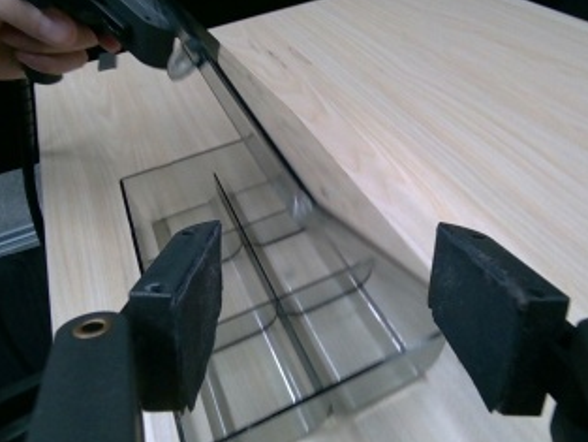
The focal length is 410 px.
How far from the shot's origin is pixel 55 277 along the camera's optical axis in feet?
0.890

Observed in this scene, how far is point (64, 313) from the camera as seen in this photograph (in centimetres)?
25.2

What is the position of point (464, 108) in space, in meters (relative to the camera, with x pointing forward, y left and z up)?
(0.372, -0.155, 0.103)

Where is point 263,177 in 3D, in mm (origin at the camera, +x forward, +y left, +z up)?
(325, 24, 34)

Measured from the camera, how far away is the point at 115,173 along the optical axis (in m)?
0.343

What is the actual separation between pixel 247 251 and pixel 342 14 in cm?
40.6

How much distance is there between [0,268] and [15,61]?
0.217 m

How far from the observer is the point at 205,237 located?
0.289 ft

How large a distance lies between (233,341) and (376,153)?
0.192 metres

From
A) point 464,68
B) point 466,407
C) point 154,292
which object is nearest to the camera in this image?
point 154,292

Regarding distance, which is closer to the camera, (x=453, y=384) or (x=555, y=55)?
(x=453, y=384)

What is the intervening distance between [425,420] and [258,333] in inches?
3.81

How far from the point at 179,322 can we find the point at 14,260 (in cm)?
40.0

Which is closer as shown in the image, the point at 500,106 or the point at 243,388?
the point at 243,388

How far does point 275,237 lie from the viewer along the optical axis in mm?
283

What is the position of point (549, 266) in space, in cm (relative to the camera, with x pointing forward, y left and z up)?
(25.1, -15.6, -2.8)

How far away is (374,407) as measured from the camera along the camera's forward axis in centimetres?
20.3

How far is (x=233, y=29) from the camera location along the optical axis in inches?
20.94

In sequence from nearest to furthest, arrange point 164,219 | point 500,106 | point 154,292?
point 154,292 < point 164,219 < point 500,106

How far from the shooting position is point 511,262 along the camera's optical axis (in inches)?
3.15

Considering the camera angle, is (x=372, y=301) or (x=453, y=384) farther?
(x=372, y=301)

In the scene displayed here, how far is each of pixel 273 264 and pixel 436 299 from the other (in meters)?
0.174

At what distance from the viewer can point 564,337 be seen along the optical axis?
0.069 m
